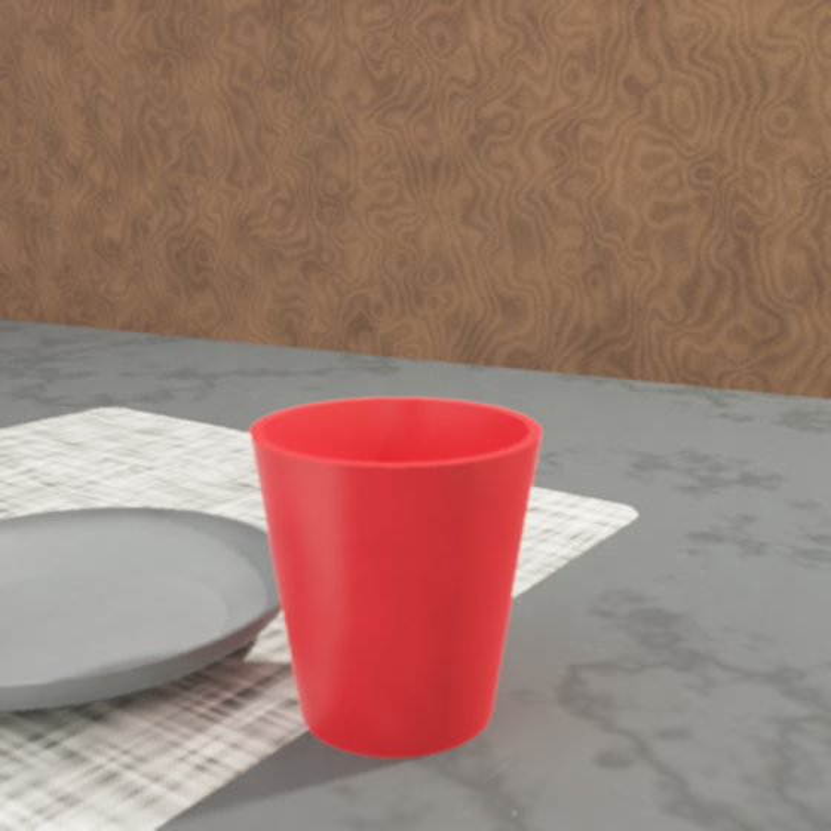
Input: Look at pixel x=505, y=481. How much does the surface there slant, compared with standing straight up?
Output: About 8°.
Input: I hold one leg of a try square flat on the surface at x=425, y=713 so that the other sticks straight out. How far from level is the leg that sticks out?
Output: About 8°.
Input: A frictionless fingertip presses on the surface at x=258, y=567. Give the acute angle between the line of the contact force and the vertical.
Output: About 35°.
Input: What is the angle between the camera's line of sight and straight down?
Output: About 77°.
